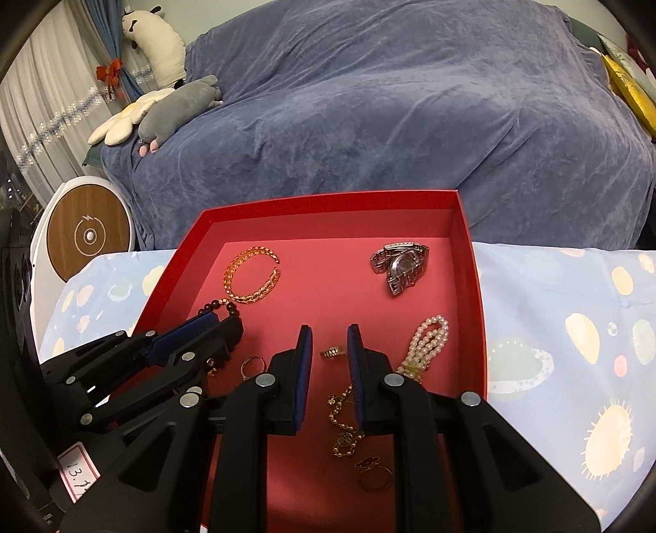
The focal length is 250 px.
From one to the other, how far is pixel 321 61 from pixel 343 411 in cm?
102.3

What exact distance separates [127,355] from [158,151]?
1.00 meters

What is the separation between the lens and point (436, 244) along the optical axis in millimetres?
195

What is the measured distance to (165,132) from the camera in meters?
0.76

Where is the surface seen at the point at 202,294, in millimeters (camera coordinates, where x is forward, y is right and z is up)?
(228, -125, -28)

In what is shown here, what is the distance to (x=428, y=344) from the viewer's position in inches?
5.42

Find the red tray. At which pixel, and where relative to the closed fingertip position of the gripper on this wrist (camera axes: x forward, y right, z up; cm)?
(471,288), offset (-0.4, 7.9, 2.4)

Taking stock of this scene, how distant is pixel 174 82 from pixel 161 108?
62.5cm

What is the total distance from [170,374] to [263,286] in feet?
0.41

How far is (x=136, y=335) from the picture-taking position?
11.8cm

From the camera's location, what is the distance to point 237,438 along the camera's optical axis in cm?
5.2

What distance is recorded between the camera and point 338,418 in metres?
0.14

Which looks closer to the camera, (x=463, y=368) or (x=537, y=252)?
(x=463, y=368)

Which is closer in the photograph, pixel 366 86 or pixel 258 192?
pixel 366 86

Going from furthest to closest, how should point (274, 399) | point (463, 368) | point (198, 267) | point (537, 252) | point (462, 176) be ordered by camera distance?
point (462, 176) → point (198, 267) → point (537, 252) → point (463, 368) → point (274, 399)

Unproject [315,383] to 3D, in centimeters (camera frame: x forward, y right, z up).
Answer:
(15.4, -0.8, -7.7)

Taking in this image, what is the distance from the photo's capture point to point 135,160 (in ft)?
2.62

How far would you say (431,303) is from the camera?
16.6 centimetres
